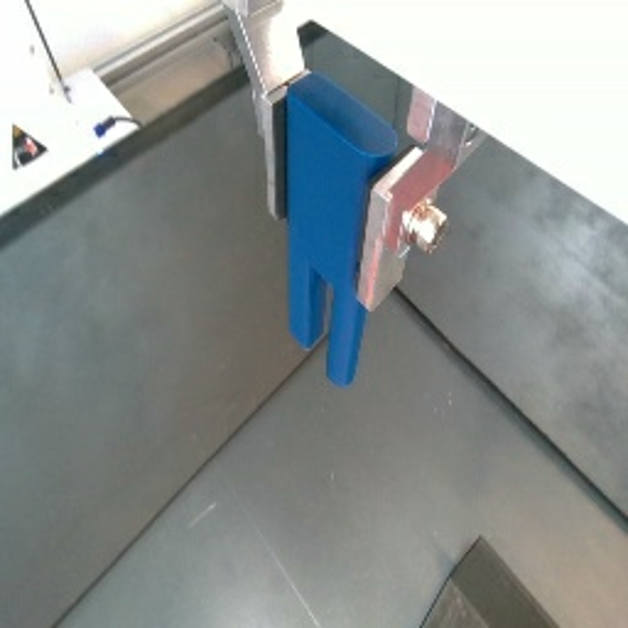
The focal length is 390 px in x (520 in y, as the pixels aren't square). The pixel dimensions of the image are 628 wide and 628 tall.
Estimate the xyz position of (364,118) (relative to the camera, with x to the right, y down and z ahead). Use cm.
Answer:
(1.8, -4.6, 11.9)

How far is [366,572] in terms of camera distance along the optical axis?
0.337 meters

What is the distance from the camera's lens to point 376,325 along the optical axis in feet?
1.457

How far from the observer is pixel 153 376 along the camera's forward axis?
1.106 feet

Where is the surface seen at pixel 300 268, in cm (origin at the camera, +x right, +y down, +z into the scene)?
(-0.3, -1.5, 16.3)

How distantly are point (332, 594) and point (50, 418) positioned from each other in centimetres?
25.6

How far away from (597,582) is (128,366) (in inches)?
16.97

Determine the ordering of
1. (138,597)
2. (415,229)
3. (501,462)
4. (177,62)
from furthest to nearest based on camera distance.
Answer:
(177,62) → (501,462) → (138,597) → (415,229)

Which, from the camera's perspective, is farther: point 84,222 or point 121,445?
point 121,445

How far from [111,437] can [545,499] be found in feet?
1.311

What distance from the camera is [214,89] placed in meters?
0.368

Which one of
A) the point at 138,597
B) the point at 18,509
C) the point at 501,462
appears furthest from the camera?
the point at 501,462

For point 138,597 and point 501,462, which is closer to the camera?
point 138,597

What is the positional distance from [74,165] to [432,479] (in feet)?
1.504

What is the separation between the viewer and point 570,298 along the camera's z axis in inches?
14.47

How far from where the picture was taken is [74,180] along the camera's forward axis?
1.017 feet

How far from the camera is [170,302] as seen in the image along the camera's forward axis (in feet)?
1.114

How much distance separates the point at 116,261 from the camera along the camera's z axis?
0.315 metres

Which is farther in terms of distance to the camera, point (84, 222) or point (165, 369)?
point (165, 369)

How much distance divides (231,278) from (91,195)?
4.98 inches

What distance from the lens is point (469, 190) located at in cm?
41.2

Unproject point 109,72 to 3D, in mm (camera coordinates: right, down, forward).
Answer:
(-344, -319, 661)

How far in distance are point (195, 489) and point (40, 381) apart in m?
0.150
